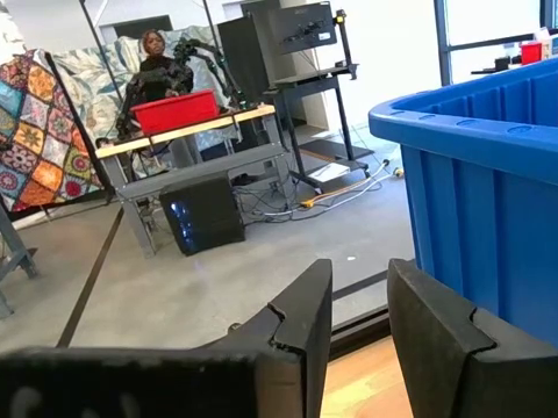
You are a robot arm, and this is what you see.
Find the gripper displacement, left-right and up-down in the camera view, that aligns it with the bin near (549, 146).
Right by 6.2 cm, up by 3.4 cm.

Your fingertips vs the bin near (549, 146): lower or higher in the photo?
Lower.

